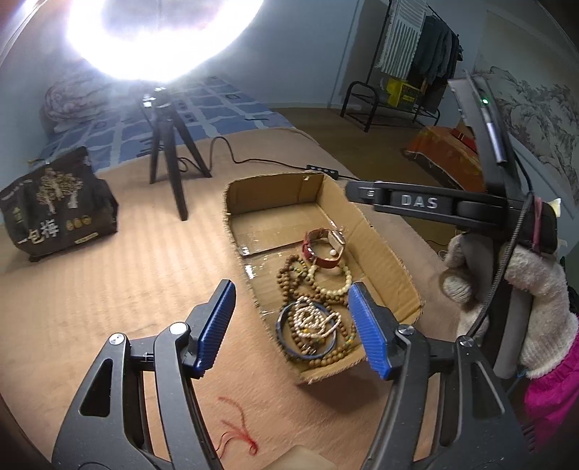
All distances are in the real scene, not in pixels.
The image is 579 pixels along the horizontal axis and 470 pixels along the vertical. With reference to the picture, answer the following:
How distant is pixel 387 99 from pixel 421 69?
0.517m

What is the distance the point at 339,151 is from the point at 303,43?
101.6 cm

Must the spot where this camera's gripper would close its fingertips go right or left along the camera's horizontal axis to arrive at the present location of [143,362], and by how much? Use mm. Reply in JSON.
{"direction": "left", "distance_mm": 55}

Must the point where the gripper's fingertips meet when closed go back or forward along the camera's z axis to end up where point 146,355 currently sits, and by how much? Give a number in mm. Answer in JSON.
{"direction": "back", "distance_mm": 70}

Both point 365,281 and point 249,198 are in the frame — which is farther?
point 249,198

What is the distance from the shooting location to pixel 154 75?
199 millimetres

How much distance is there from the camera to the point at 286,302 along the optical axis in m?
0.247

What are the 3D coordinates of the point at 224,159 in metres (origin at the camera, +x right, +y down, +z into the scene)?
(-0.143, -0.150, 0.454)

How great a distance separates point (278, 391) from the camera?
189 millimetres

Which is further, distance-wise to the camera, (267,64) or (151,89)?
(267,64)

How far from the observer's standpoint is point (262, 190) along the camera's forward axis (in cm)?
33.1

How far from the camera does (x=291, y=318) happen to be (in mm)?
236

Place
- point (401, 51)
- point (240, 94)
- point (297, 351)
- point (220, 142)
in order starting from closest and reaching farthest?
1. point (297, 351)
2. point (220, 142)
3. point (240, 94)
4. point (401, 51)

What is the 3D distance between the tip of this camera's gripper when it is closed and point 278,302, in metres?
0.138

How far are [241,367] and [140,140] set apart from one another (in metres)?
0.628

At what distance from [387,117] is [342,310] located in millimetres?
2523

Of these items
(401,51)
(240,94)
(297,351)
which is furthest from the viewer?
(401,51)

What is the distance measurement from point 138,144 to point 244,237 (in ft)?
1.539

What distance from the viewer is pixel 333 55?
1.514 meters

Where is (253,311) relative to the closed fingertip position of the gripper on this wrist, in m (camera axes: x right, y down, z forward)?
(-0.044, 0.063, 0.118)

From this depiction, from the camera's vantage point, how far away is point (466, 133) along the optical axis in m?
1.227

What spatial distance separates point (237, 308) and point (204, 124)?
57.4cm

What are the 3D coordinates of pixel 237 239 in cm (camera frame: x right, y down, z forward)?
(-7.3, 1.6, 30.5)

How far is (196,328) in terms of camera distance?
3.01 inches

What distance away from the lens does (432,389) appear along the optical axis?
0.646ft

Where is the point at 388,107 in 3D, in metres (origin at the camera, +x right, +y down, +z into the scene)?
(0.895, -1.101, 1.667)
